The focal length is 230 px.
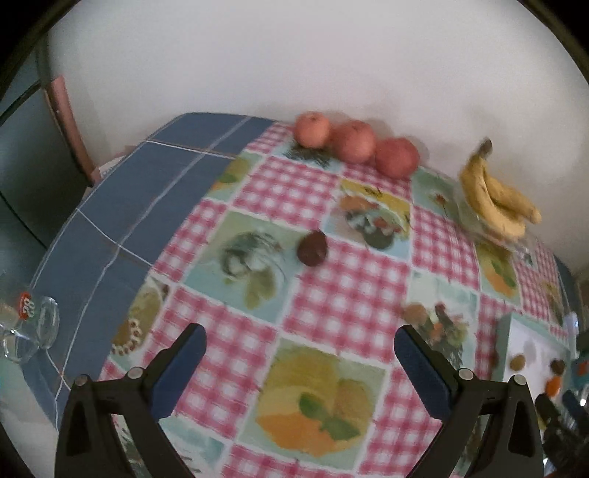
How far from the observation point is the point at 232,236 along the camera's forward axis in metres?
0.262

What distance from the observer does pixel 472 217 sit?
259 mm

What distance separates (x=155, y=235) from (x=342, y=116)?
1.272 ft

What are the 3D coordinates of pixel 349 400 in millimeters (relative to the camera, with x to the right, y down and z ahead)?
(49, 134, 180)

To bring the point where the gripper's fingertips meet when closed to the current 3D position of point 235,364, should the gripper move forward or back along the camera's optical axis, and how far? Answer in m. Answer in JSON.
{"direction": "forward", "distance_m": 0.060}

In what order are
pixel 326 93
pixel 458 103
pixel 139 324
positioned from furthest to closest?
pixel 326 93 > pixel 458 103 > pixel 139 324

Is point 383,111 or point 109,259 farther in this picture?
point 383,111

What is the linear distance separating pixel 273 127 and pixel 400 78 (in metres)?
0.269

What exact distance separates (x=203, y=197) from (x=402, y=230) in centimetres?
27.9

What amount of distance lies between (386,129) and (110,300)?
52.3cm

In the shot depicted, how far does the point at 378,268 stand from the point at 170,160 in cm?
39.0

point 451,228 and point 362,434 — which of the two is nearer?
point 362,434

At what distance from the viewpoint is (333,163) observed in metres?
0.348

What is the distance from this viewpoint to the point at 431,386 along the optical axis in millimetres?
64

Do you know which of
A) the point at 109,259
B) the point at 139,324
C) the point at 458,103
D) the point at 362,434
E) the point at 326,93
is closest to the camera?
the point at 362,434

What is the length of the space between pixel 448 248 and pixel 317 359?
23.7cm

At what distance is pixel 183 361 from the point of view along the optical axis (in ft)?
0.250

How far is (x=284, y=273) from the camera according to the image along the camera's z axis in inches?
9.57

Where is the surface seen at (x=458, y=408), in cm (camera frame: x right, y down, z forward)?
(5.0, 4.7, 4.5)

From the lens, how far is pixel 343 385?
18.8 cm

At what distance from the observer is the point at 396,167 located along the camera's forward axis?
1.037 ft

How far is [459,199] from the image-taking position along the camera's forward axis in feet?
0.932

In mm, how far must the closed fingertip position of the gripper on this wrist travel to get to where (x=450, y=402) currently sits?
95

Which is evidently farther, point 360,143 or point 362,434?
point 360,143

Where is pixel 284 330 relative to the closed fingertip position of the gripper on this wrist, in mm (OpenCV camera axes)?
(-14, 35, 82)

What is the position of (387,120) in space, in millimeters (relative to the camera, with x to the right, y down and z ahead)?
(168, -260, 343)

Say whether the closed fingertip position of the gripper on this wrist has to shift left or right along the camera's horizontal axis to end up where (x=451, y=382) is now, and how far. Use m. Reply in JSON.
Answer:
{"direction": "right", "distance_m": 0.054}
